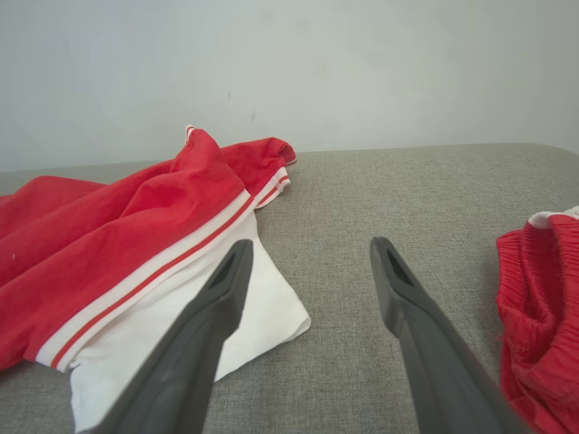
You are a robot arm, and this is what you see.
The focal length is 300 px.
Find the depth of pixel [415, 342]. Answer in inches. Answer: Its depth is about 2.7 in.
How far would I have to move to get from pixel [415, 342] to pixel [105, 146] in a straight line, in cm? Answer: The distance is about 64.3 cm.
